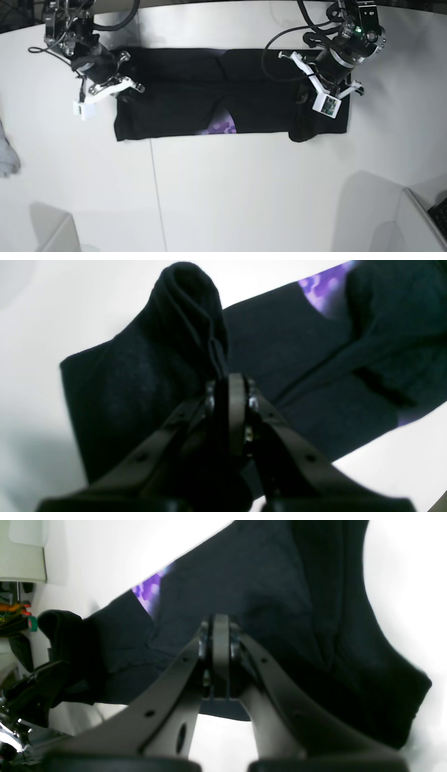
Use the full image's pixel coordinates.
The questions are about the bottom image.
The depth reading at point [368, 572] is 13cm.
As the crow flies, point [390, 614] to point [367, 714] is 7cm.
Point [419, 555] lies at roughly 11cm from the camera.
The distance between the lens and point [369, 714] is 13cm.
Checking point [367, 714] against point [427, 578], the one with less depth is point [427, 578].
